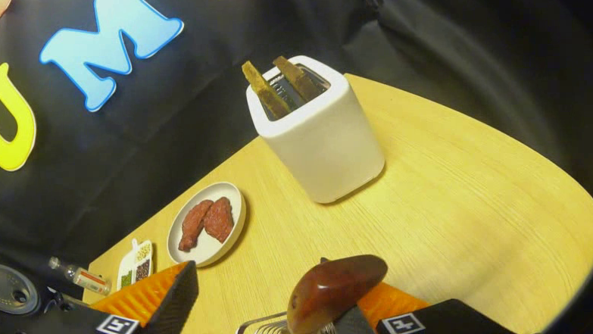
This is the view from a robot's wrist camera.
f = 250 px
Query: Need the camera-distance difference: the surface at 212,54 minus the surface at 121,309. Use a full sentence.
Result: The extra depth of the surface at 212,54 over the surface at 121,309 is 47.6 centimetres.
Query: Measure the straight-line distance from the surface at 313,207 to the surface at 254,280. Use a full sentence.
Result: Between the surface at 313,207 and the surface at 254,280, the distance is 14.6 centimetres.
Query: Please compare the surface at 279,221 and the surface at 360,219 and say which is nearer to the camera. Use a full sentence.
Result: Of the surface at 279,221 and the surface at 360,219, the one in front from the camera's view is the surface at 360,219.
Query: Distance of the surface at 313,207 from the lens? Use a full sentence.
Result: From the viewpoint of this photo, the surface at 313,207 is 35.0 centimetres away.
Query: I'd like the distance from the camera to the surface at 254,280. Tell me briefly.
Result: The depth of the surface at 254,280 is 30.2 centimetres.
